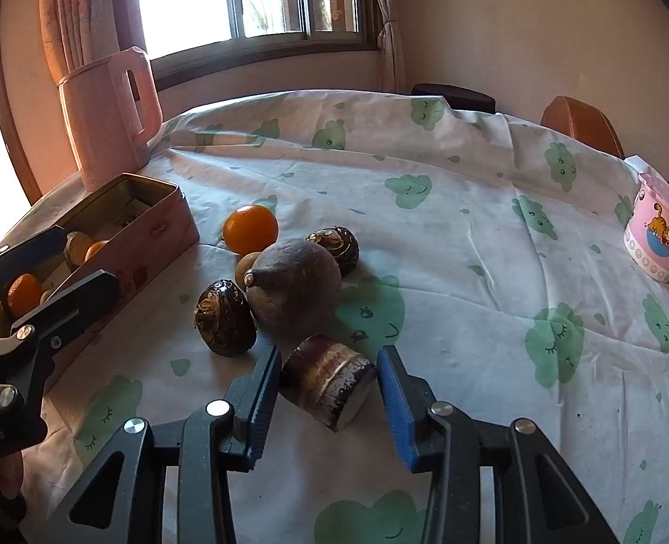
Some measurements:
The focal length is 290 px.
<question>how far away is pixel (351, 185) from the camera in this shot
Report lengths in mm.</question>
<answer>262 millimeters</answer>
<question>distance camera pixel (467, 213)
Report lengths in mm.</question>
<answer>222 millimeters</answer>
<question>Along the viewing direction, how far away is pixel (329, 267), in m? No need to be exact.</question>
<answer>0.13 meters</answer>
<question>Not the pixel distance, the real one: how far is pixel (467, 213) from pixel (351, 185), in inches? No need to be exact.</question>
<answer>4 inches</answer>
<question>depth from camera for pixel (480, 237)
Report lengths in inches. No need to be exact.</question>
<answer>8 inches</answer>
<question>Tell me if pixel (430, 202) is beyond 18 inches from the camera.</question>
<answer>no</answer>
